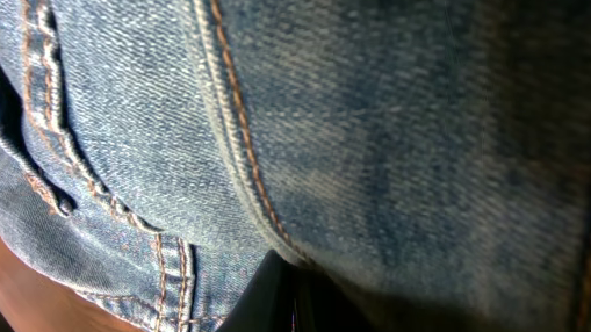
The denim near (315, 87) sits 2.0 inches from the gripper's fingertips.
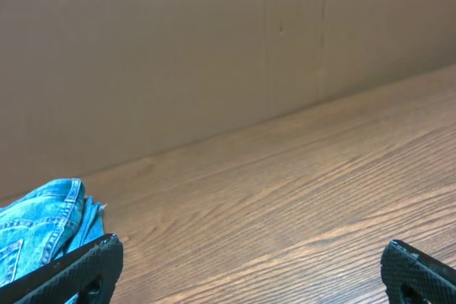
The denim near (49, 222) sits 14.2 inches from the gripper's fingertips.
